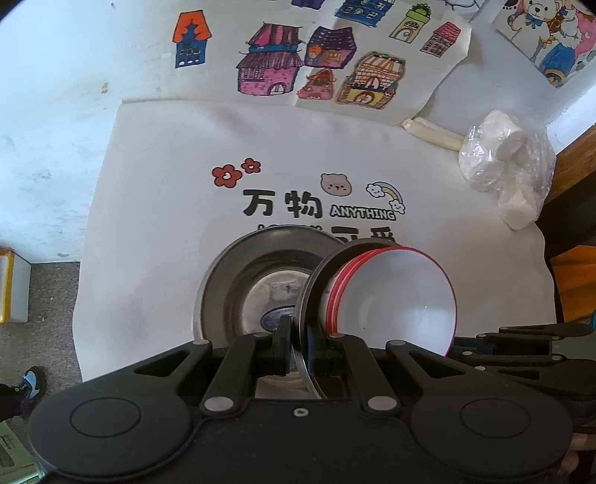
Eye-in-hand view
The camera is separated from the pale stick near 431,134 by 0.398 m.
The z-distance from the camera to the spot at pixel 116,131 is 0.260 m.
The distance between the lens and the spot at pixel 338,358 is 0.097 m.
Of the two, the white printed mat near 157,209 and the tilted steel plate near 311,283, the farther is the white printed mat.
